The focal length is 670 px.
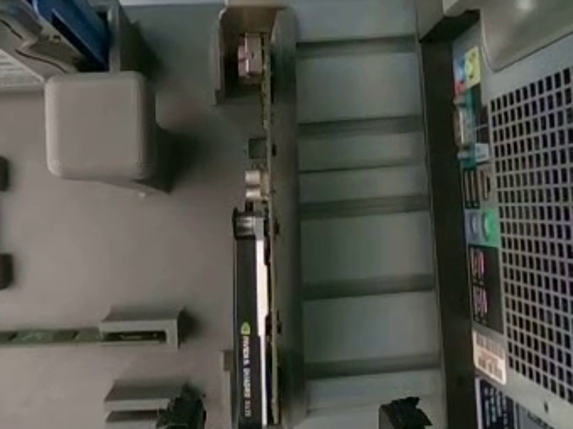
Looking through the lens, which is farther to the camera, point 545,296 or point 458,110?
point 458,110

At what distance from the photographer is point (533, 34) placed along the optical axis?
236 mm

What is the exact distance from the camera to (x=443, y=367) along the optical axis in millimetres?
320

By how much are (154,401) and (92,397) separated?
0.040 metres

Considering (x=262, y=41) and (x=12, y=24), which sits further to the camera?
(x=262, y=41)

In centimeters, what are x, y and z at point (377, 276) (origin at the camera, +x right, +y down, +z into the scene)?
(4.5, 3.1, 33.3)

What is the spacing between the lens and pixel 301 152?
0.331m

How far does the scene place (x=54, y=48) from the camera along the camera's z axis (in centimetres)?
24.0

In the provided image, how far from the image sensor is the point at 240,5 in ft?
0.668

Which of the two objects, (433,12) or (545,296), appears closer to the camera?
(545,296)

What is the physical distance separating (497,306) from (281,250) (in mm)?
102

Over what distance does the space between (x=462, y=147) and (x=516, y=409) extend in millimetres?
126

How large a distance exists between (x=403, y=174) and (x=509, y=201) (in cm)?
7.5

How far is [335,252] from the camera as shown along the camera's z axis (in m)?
0.332

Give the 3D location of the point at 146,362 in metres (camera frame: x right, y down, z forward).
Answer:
(-0.069, 0.072, 0.322)

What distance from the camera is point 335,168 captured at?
0.331 m

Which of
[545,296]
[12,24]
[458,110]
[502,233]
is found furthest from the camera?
[458,110]

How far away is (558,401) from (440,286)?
91mm

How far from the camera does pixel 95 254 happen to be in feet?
1.051

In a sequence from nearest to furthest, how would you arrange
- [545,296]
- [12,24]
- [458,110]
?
[12,24]
[545,296]
[458,110]

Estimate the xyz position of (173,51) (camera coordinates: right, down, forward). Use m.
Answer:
(-0.055, -0.079, 0.322)

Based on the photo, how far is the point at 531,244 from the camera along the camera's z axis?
9.92 inches

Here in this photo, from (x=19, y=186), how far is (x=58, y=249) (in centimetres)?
3.6
